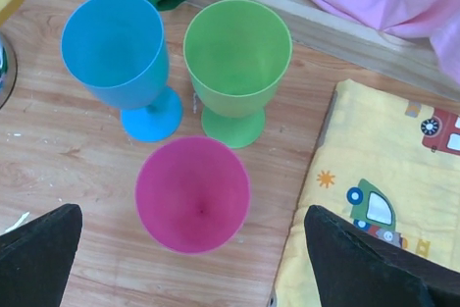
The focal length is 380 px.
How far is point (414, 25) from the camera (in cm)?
39.2
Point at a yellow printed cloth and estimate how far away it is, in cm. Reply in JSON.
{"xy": [405, 169], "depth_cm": 41.9}
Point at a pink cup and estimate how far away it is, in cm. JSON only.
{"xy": [192, 195], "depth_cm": 35.5}
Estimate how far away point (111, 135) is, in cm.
45.7
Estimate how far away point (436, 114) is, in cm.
42.4
